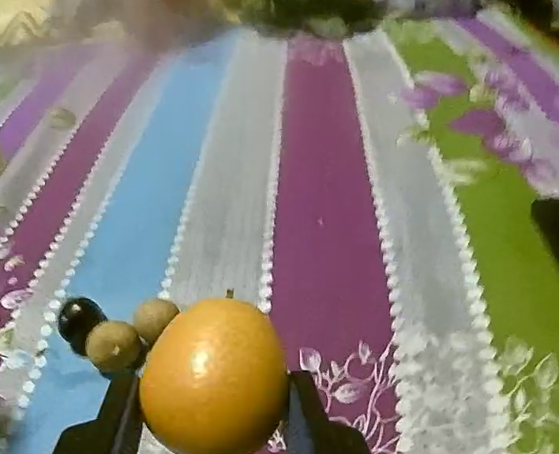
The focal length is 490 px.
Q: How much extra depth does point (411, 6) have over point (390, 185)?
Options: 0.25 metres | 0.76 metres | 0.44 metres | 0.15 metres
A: 0.25 metres
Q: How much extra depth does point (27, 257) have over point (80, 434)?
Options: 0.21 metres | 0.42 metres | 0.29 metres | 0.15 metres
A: 0.21 metres
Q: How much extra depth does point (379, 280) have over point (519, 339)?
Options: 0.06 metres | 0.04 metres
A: 0.04 metres
